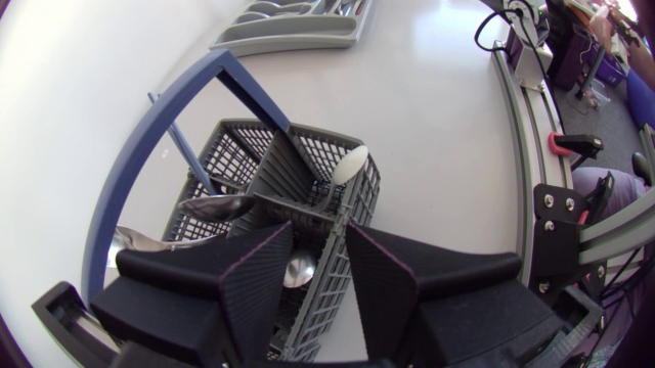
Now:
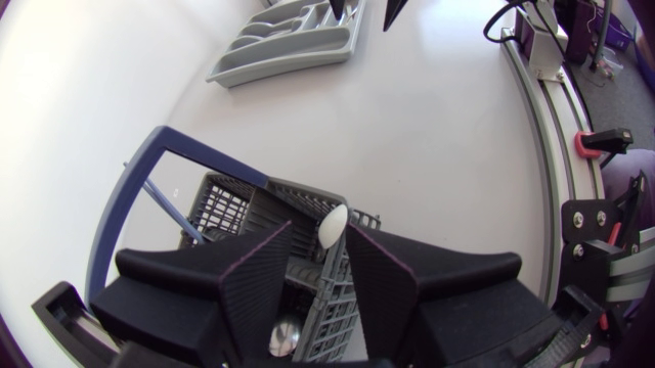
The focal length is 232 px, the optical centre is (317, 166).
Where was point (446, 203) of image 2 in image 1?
[432, 176]
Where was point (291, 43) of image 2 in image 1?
[298, 24]
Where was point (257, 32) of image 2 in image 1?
[264, 10]
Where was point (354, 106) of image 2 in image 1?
[354, 87]
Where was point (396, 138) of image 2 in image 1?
[391, 117]
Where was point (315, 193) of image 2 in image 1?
[335, 137]
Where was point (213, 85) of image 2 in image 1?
hidden
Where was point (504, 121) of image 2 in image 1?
[486, 116]
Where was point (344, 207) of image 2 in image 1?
[362, 146]
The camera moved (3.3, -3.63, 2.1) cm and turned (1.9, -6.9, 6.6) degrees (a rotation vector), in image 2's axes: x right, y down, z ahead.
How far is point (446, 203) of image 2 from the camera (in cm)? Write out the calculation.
Match in image 1: (432, 176)
Lens distortion: too large to triangulate
Estimated depth ≈ 21.2 cm
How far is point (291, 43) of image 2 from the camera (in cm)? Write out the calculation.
Match in image 1: (298, 24)
Lens distortion: too large to triangulate
Estimated depth ≈ 43.1 cm
